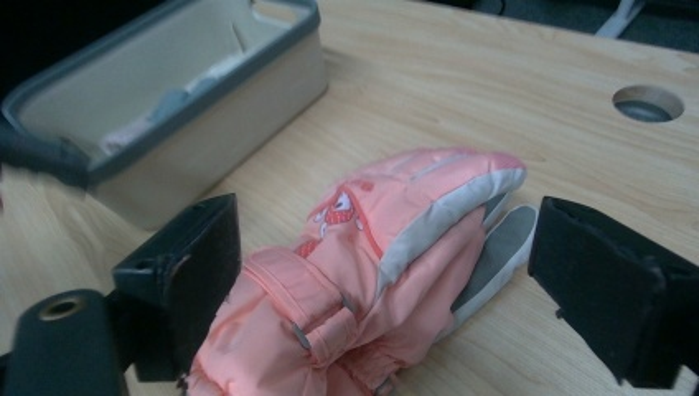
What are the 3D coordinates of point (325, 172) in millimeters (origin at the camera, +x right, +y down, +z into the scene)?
(-20, -24, 322)

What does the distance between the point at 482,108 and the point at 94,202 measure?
1.275ft

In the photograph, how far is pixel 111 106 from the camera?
39.5 centimetres

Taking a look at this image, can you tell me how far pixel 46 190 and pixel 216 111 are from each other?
0.23 meters

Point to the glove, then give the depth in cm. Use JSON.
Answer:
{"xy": [371, 248], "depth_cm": 16.8}

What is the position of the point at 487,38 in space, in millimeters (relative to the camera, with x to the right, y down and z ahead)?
(157, -181, 402)

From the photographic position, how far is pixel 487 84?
0.35 m

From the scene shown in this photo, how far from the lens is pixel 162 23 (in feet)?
1.31

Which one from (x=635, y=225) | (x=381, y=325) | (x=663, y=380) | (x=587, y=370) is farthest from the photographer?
(x=635, y=225)

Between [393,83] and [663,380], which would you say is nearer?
[663,380]

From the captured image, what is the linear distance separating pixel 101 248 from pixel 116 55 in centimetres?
20.9

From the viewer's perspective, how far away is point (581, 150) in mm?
287

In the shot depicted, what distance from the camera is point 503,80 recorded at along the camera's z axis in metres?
0.35

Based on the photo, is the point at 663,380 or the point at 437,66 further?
the point at 437,66

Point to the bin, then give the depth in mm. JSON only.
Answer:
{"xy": [205, 108], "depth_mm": 282}

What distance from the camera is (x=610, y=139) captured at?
11.35 inches

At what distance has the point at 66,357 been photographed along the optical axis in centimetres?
4.9

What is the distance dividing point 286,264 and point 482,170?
0.343ft

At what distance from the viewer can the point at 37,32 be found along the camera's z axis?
0.54 metres
